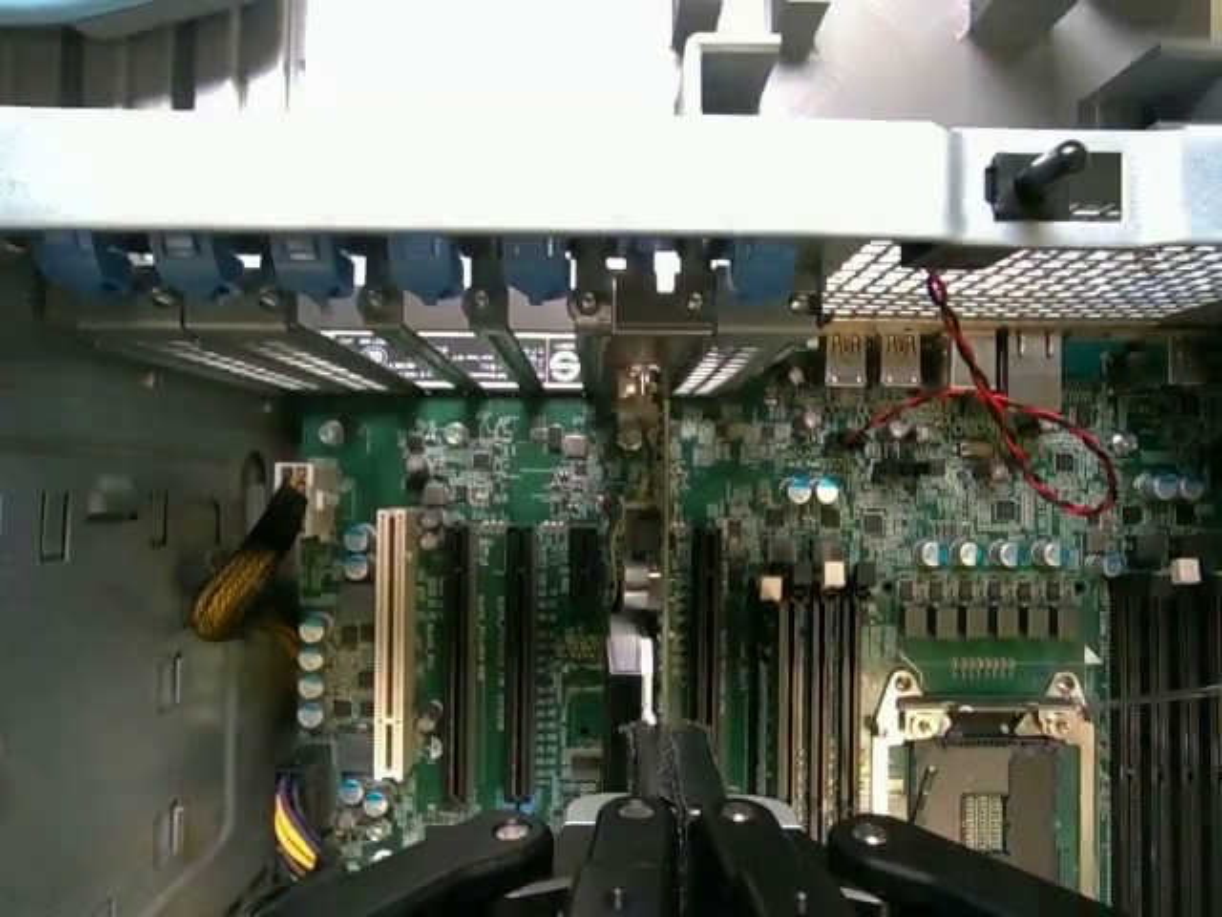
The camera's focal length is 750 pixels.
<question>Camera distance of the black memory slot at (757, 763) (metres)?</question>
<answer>The depth is 0.251 m.</answer>
